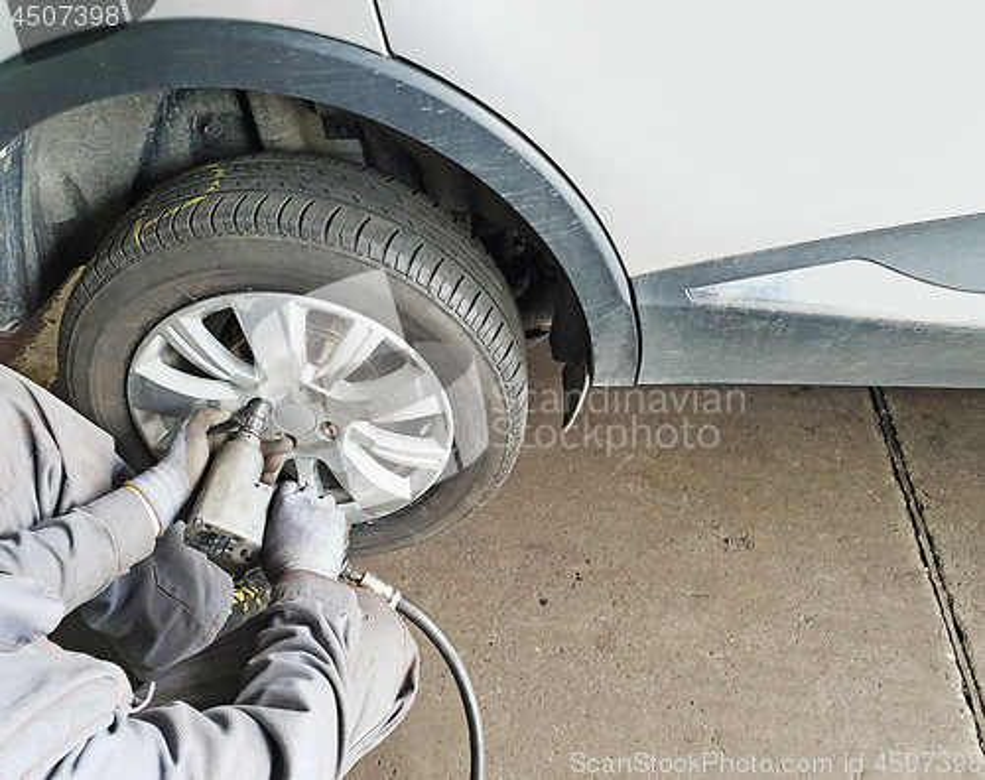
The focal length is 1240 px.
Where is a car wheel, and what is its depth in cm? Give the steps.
Position in the image: (308, 333)
Edge pixels: (95, 259), (525, 416)
Apparent span = sqrt((525 - 95)^2 + (416 - 259)^2) = 458 px
Actual span: about 61.5 cm
Distance from the camera = focal length * actual span / apparent span = 1240 * 61.5 / 458 = 166.5 cm
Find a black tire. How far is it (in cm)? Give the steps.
Position in the image: (304, 259)
Edge pixels: (103, 247), (525, 357)
Apparent span = sqrt((525 - 103)^2 + (357 - 247)^2) = 436 px
Actual span: about 56.6 cm
Distance from the camera = focal length * actual span / apparent span = 1240 * 56.6 / 436 = 161.0 cm
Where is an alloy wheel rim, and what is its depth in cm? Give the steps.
Position in the image: (308, 390)
Edge pixels: (150, 335), (450, 446)
Apparent span = sqrt((450 - 150)^2 + (446 - 335)^2) = 320 px
Actual span: about 44.7 cm
Distance from the camera = focal length * actual span / apparent span = 1240 * 44.7 / 320 = 173.2 cm
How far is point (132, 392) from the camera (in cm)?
175.6
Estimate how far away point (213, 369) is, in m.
1.73
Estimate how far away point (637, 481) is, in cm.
208.8
